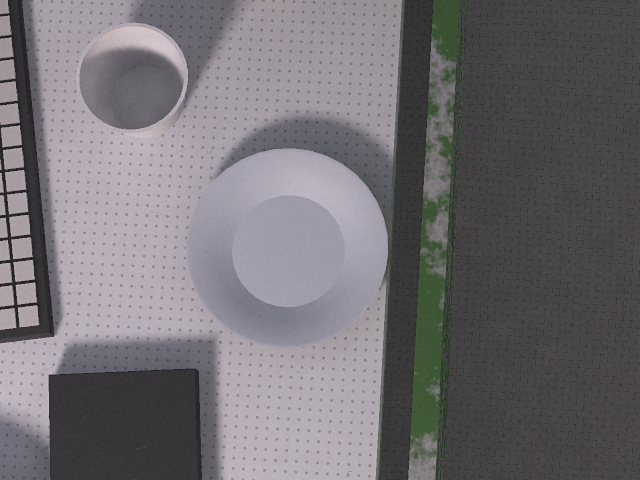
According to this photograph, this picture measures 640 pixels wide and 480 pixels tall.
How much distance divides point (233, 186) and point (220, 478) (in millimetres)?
239

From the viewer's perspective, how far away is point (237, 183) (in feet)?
5.949

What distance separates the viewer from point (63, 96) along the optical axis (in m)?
1.850

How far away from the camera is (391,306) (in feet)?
8.202

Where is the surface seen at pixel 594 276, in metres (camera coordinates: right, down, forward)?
(0.311, 0.041, 2.492)

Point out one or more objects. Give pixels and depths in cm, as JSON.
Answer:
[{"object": "cup", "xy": [133, 80], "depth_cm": 184.4}]

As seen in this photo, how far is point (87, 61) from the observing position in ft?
5.829

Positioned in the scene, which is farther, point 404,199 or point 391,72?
point 404,199

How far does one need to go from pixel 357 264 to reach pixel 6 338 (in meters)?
0.294

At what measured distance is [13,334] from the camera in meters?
1.806

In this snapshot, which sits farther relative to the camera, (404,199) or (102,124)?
(404,199)

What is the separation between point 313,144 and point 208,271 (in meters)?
0.139

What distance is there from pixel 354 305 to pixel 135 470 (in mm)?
221

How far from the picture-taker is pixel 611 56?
2.531 metres

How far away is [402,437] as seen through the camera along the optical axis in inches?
97.47

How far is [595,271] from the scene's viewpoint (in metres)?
2.492

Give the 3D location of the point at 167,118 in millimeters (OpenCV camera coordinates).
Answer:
(-122, -97, 1756)
